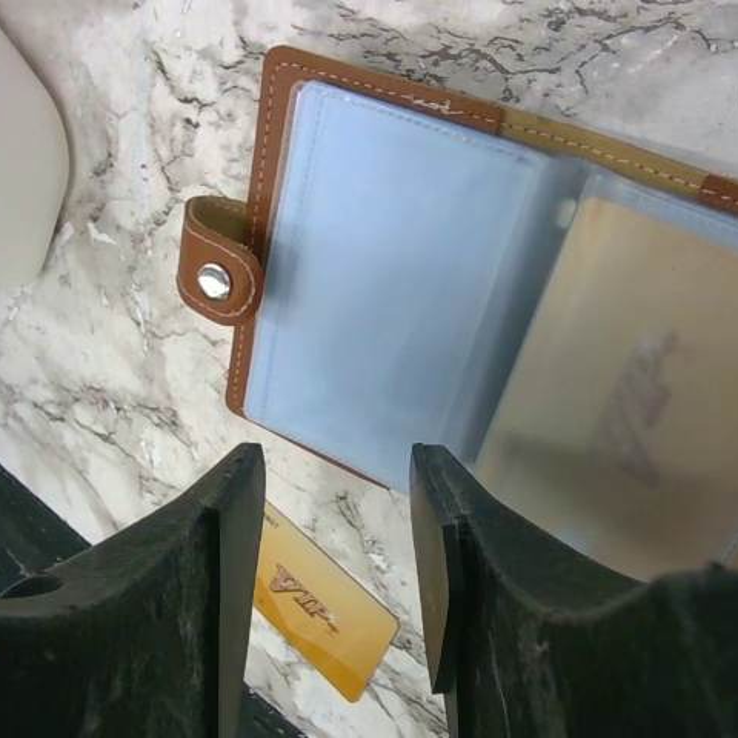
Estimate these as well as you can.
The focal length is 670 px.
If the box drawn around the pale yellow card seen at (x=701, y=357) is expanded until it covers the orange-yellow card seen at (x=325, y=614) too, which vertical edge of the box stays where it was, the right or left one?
Right
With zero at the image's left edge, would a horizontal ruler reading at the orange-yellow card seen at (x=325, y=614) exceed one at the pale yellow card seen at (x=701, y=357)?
No
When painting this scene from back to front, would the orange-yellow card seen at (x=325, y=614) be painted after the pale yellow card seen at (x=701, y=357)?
No
